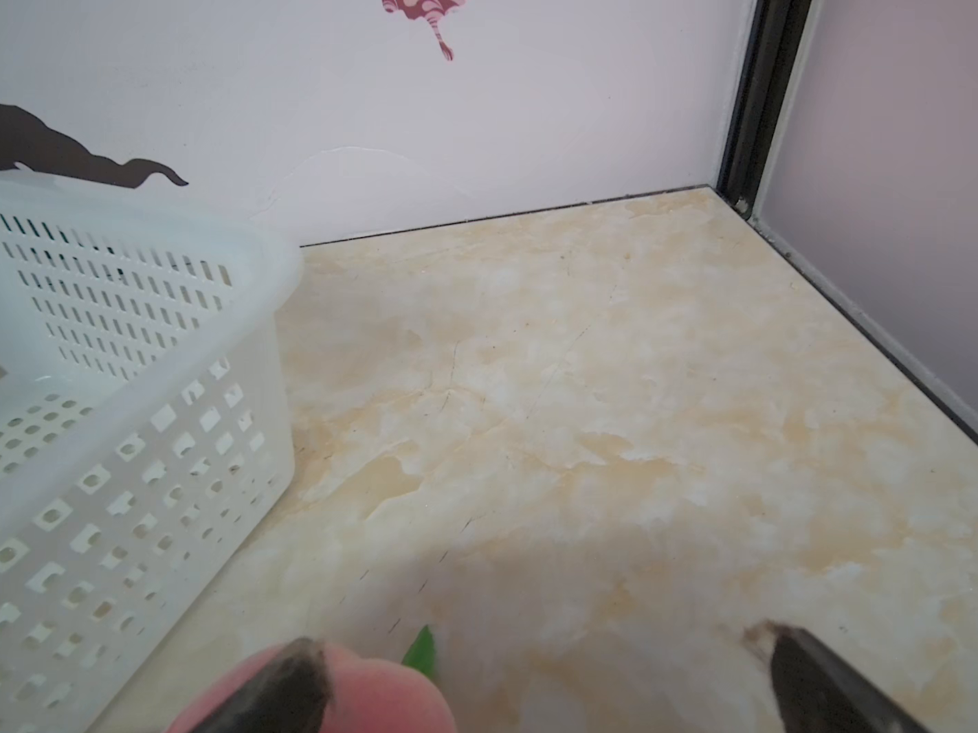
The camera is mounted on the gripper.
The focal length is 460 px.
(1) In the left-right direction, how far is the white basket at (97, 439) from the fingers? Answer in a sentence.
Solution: The arm's lateral step to align the jaws with the white basket is 0.111m to the left.
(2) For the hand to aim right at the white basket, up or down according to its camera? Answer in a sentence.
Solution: Pointing the TCP at the white basket means moving it in the image up.
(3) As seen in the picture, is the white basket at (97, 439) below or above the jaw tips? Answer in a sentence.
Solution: The white basket at (97, 439) appears above the jaw tips in the picture.
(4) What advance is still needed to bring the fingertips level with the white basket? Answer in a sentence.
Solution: In the pointing direction, the distance still to close between the jaws and the white basket is 0.033m.
